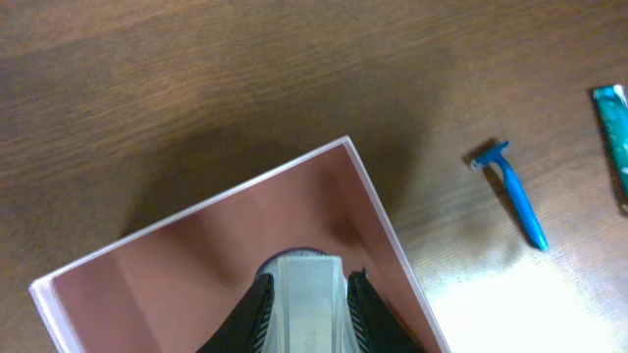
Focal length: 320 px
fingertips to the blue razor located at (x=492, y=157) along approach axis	22 cm
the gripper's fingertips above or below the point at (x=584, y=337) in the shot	above
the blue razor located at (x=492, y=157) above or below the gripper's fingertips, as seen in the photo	above
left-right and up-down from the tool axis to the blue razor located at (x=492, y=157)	17 cm to the right, then 5 cm down
